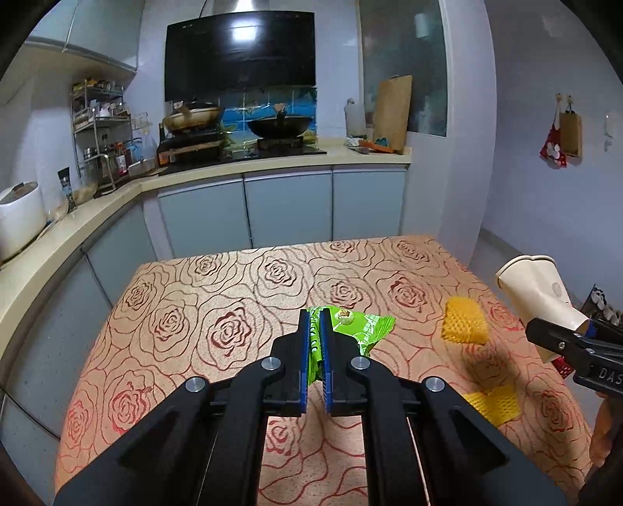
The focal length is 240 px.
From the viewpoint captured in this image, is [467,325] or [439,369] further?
[467,325]

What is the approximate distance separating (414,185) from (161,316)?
3.551 feet

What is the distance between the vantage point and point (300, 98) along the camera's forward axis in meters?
1.212

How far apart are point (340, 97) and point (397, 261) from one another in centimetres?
131.5

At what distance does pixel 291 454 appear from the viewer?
159 millimetres

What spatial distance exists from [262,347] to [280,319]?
5.0 cm

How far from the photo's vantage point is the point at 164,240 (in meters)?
0.893

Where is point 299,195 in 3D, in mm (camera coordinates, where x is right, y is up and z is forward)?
(-48, 258, 962)

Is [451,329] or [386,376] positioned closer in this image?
[386,376]

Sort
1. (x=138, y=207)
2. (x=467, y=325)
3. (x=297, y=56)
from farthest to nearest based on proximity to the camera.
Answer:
(x=297, y=56) → (x=138, y=207) → (x=467, y=325)

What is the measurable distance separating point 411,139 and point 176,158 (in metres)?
1.171

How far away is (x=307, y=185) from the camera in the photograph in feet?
3.108

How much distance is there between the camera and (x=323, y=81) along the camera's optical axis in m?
1.179

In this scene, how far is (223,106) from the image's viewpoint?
1118 millimetres

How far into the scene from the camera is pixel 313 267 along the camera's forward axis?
0.412m

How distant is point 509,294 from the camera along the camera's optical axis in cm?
14.7

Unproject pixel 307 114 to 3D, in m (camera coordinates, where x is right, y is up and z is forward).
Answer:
(-0.024, 0.878, 1.275)
